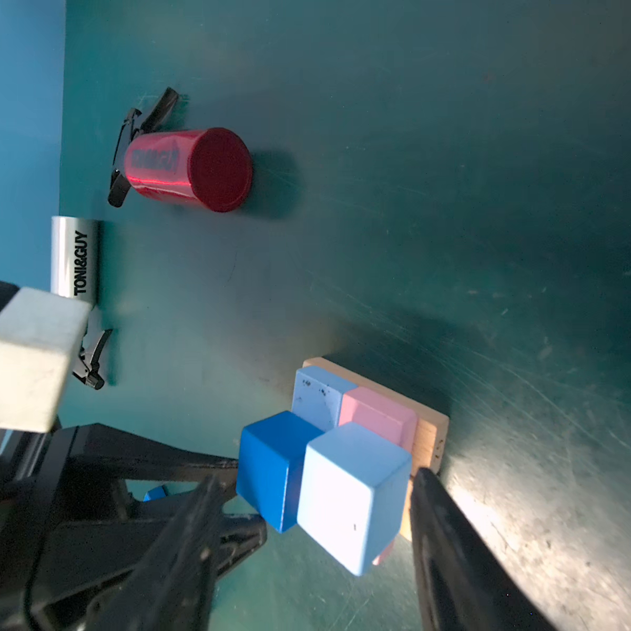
If this image loads line by line from the top down, which of the light-blue block at (357, 469) or the silver cylinder at (73, 231) appears on screen first? -> The silver cylinder
Want the silver cylinder at (73, 231) farther from the image centre? Push it from which side, left or right? -> Right
Comparing closeness to the camera, which of these claims is a mistake: the silver cylinder at (73, 231) is nearer or the light-blue block at (357, 469) is nearer? -> The silver cylinder is nearer
A person facing the same way as the camera: which side of the silver cylinder at (73, 231) is the light-blue block at (357, 469) on for them, left or right? -> Right
Towing the light-blue block at (357, 469) and the silver cylinder at (73, 231) away from the lens together, is the light-blue block at (357, 469) the trailing one? -> Yes
